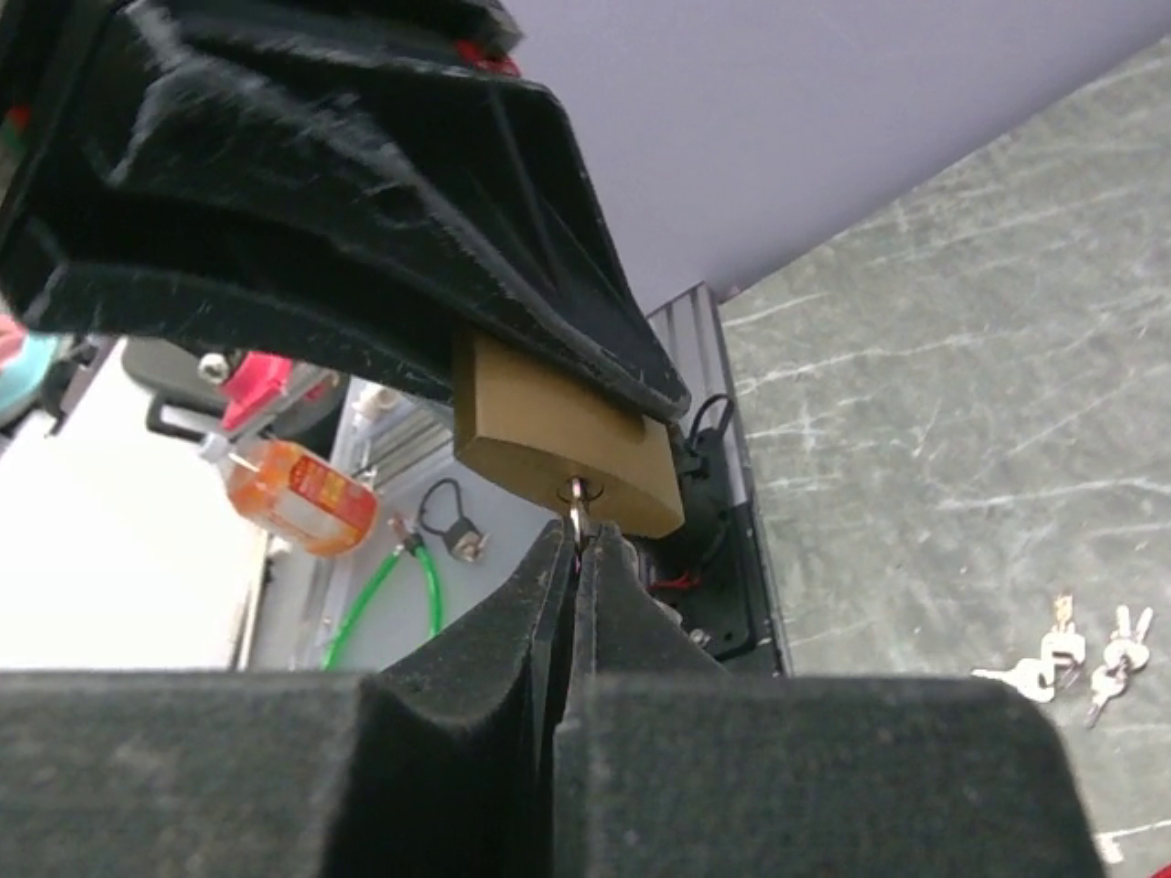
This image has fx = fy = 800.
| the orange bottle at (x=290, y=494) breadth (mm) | 97 |
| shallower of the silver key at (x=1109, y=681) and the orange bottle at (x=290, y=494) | silver key |
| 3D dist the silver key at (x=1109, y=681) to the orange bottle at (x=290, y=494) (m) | 0.759 |
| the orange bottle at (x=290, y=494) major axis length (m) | 0.199 |
